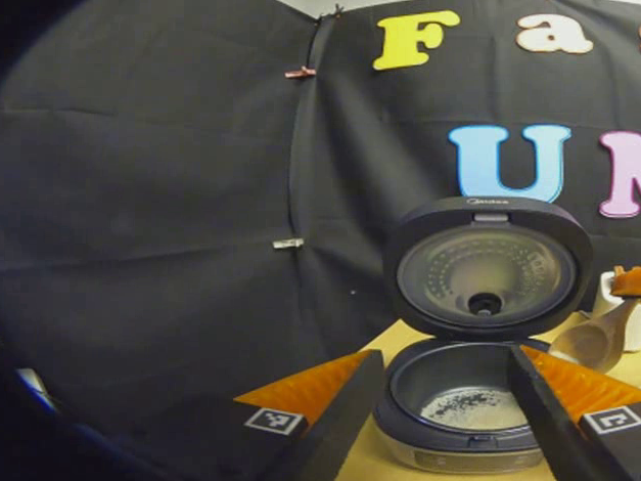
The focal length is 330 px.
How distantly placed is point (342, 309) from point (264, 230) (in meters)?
0.41

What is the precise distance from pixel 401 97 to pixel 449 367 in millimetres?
865

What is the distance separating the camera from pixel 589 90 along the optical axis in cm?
56.7

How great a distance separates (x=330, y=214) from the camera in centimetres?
110.2

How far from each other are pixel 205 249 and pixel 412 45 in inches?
37.49

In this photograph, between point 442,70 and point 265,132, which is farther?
point 265,132

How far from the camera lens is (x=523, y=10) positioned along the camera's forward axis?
0.62 meters

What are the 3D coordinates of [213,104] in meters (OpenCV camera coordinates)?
(-0.359, -0.433, 0.872)

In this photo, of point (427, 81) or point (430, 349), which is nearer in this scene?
point (430, 349)

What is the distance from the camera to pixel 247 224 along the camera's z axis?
3.384ft

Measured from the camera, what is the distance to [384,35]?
35.27 inches

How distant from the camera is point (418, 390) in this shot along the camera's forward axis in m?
0.38

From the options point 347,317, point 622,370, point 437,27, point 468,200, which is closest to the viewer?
point 468,200

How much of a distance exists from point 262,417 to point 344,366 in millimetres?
56

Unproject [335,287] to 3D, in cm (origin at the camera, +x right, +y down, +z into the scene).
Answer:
(4.9, 18.5, 115.1)

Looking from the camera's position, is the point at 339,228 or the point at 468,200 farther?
the point at 339,228

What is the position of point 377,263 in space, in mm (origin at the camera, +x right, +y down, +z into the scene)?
(186, 86, 1056)

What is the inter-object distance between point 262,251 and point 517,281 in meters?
0.86

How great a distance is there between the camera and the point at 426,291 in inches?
15.75

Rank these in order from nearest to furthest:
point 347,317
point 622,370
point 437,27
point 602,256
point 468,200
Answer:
point 468,200
point 622,370
point 602,256
point 437,27
point 347,317

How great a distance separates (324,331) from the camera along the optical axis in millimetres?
1214

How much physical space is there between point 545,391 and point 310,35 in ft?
4.49

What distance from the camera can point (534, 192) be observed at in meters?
0.73
